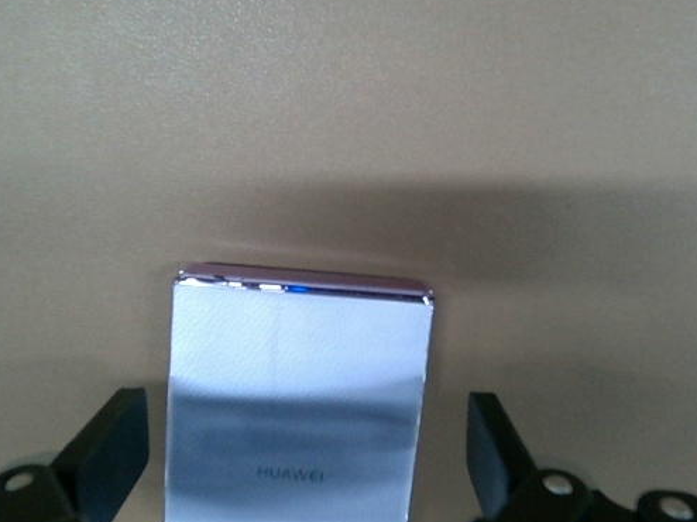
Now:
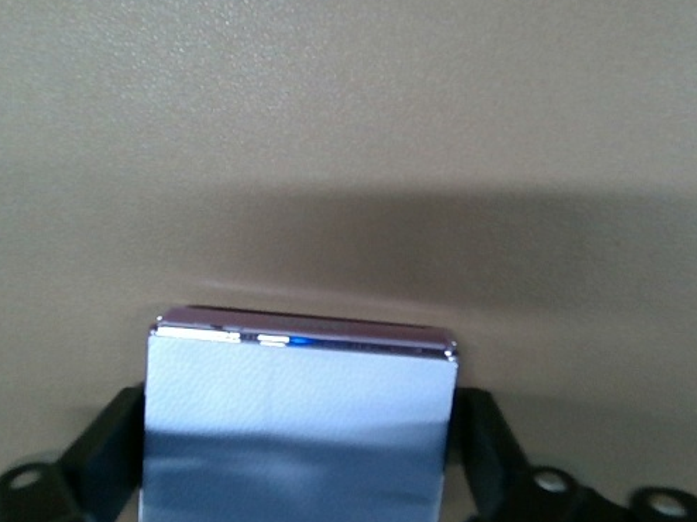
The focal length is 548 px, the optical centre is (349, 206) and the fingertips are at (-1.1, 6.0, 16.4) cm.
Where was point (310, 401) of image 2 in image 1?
[310, 339]
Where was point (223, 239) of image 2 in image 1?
[234, 205]
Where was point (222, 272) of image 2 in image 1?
[233, 234]
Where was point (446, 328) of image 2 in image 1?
[425, 281]
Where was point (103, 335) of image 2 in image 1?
[130, 290]
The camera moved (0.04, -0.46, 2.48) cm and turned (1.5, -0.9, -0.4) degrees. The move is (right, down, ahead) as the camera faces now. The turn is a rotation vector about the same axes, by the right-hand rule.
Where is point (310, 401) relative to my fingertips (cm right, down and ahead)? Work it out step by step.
In image 1: (310, 339)
Lens distortion: small
With the camera's turn undone = (310, 339) rotated by (-1.5, 0.9, 0.4) degrees = (317, 354)
Parallax in y = 354 − 401 = -47 px
Pixels from centre = 354 − 206 = 148 px
Depth = (focal length × move down − pixels from centre × move ahead) / parallax = (548 × (-0.46) − 148 × 2.48) / (-47) = (-252.08 − 367.04) / (-47) = -619.12 / (-47) = 13.2 cm
Right of the camera = (x − centre x) × depth / focal length = (310 − 349) × 13.2 / 548 = -0.9 cm
Down from the camera = (y − centre y) × depth / focal length = (401 − 206) × 13.2 / 548 = 4.7 cm
Offset = (right, down, depth) − fingertips = (-0.9, 4.7, 13.2) − (-1.1, 6.0, 16.4) = (0.2, -1.3, -3.2) cm
Between the fingers? maybe
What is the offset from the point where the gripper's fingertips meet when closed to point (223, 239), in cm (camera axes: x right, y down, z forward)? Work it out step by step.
In image 1: (234, 205)
Lens distortion: small
With the camera's turn undone = (234, 205) rotated by (-1.5, 0.9, 0.4) degrees = (243, 219)
Parallax in x = 243 − 223 = 20 px
Pixels from centre = 243 − 349 = -106 px
Depth = (focal length × move right − pixels from centre × move ahead) / parallax = (548 × 0.04 − (-106) × 2.48) / 20 = (21.92 − (-262.88)) / 20 = 284.8 / 20 = 14.2 cm
Right of the camera = (x − centre x) × depth / focal length = (223 − 349) × 14.2 / 548 = -3.3 cm
Down from the camera = (y − centre y) × depth / focal length = (239 − 206) × 14.2 / 548 = 0.9 cm
Offset = (right, down, depth) − fingertips = (-3.3, 0.9, 14.2) − (-1.1, 6.0, 16.4) = (-2.2, -5.1, -2.2) cm
Between the fingers? no
